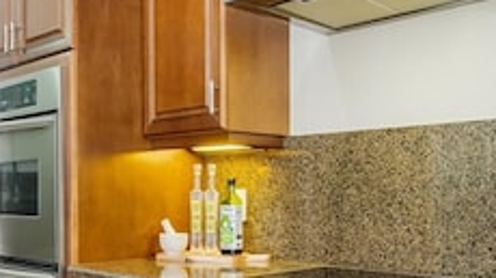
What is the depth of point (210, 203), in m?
2.540
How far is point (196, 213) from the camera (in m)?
2.572
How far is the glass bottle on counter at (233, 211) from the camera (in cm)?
246.7
